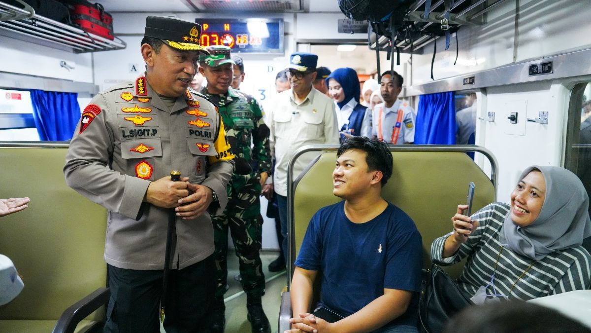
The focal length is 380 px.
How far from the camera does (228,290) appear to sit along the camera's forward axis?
12.0ft

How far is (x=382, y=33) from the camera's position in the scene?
311cm

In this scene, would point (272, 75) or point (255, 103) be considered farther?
point (272, 75)

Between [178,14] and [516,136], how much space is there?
4349mm

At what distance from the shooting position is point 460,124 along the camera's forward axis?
3963 millimetres

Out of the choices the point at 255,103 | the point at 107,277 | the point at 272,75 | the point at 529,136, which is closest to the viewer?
the point at 107,277

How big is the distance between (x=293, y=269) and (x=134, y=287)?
3.20 ft

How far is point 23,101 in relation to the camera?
401 cm

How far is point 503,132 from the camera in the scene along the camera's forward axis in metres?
2.92

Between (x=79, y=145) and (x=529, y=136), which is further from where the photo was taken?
(x=529, y=136)

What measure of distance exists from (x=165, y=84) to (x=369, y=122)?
10.0 ft

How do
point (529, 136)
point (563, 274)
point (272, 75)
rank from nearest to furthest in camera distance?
1. point (563, 274)
2. point (529, 136)
3. point (272, 75)

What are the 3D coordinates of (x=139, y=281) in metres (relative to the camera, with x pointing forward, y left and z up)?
(1.71, 0.70, -0.52)

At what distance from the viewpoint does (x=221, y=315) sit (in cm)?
289

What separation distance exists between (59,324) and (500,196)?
2.92 m

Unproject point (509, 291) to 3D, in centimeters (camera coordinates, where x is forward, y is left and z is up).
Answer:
(166, -94, -54)

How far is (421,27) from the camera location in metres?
3.34

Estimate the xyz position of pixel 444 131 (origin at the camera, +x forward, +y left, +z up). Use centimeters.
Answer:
(412, -162, 38)

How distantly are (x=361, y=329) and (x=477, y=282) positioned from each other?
2.03 ft

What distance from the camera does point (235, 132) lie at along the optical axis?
2910mm

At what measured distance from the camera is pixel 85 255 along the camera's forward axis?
2111mm

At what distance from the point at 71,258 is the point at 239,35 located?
12.1ft

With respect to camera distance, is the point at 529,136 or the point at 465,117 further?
the point at 465,117
